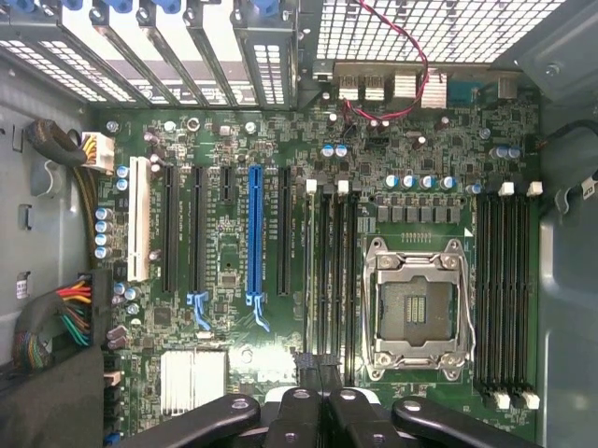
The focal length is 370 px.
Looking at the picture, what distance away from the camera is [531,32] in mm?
192

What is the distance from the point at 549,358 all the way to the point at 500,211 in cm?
11.0

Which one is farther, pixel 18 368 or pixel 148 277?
pixel 148 277

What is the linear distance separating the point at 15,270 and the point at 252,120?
0.565 ft

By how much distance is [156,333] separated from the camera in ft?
0.869

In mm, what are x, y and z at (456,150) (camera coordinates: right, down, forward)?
(116, -57, 268)

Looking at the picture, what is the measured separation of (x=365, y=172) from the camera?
267 millimetres

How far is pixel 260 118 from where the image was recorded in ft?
0.876

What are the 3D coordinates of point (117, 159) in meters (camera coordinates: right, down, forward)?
(-0.131, -0.050, 0.265)

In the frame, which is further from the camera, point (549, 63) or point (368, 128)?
point (368, 128)

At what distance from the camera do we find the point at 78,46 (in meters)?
0.178

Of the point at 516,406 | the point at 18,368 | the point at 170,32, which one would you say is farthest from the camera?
the point at 516,406

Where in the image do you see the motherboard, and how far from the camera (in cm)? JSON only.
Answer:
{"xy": [234, 261], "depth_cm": 26.6}

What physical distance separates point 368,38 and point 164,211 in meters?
0.172

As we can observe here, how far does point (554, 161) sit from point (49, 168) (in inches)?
13.01

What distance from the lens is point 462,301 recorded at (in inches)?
10.44

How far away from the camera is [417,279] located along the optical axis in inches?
10.36

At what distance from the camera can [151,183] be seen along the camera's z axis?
0.869 ft
